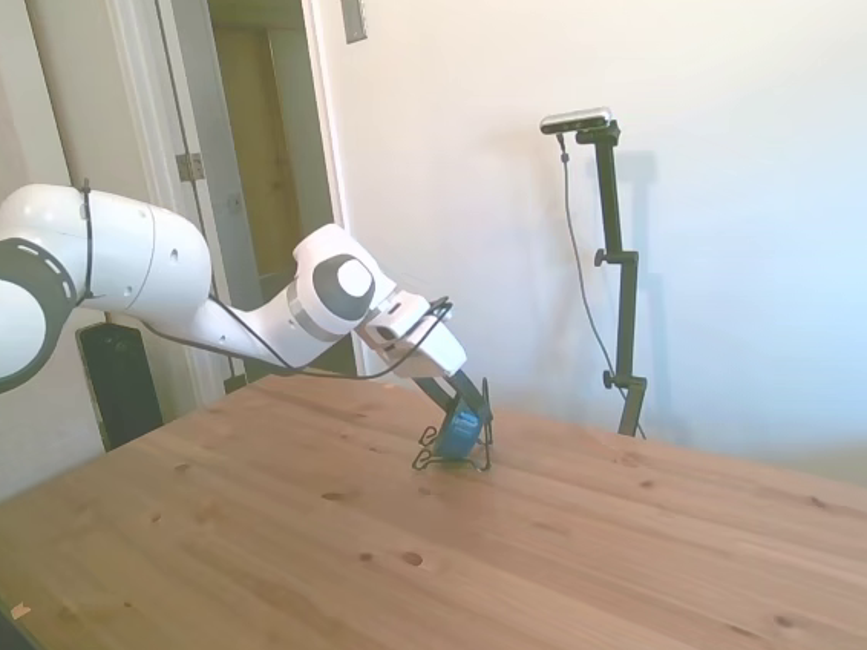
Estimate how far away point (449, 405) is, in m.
0.901
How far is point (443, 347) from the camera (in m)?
0.761
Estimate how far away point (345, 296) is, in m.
0.715
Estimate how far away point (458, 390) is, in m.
0.803
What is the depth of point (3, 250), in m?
0.434
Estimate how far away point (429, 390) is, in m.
0.895
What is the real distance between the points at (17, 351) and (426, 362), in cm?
49.1
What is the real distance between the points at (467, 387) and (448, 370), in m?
0.065
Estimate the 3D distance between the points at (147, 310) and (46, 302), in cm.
13.3
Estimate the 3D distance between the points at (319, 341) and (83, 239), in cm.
31.3
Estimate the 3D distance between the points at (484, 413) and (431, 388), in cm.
10.3
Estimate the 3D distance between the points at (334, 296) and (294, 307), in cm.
5.4
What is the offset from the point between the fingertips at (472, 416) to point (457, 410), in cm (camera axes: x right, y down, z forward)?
-1.7, -0.2, 3.7
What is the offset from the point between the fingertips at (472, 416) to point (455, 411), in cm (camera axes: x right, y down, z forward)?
-2.0, 0.0, 3.6
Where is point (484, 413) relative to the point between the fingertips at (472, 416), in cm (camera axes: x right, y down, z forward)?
1.0, -1.3, -4.7
